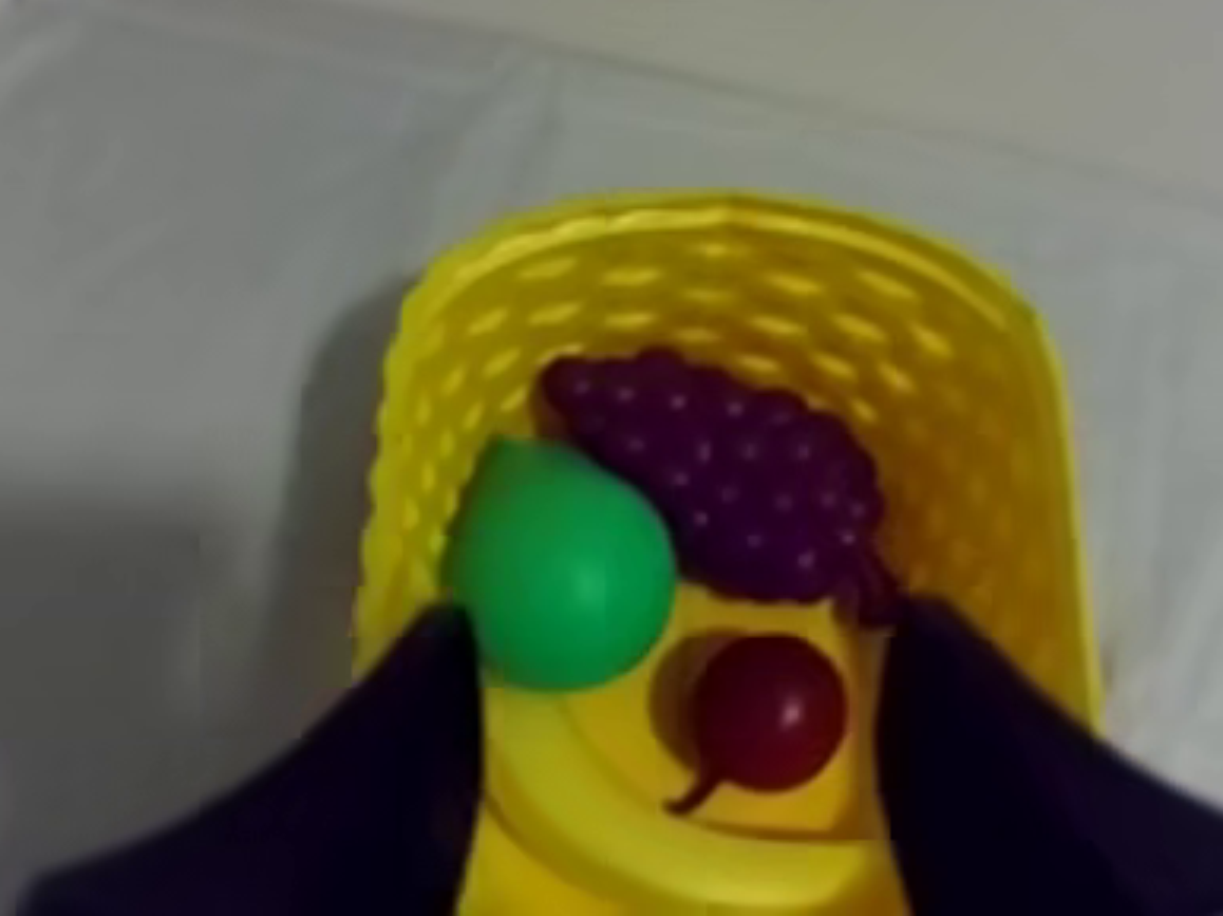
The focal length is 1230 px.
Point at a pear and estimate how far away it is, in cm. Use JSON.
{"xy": [556, 568], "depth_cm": 35.0}
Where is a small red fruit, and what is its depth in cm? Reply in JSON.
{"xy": [771, 705], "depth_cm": 36.5}
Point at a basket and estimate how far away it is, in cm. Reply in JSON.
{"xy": [990, 407], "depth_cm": 37.8}
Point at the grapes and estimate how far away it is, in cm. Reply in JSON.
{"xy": [733, 470], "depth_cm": 39.3}
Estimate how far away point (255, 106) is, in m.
0.504
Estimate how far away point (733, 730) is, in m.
0.364
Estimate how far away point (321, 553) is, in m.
0.416
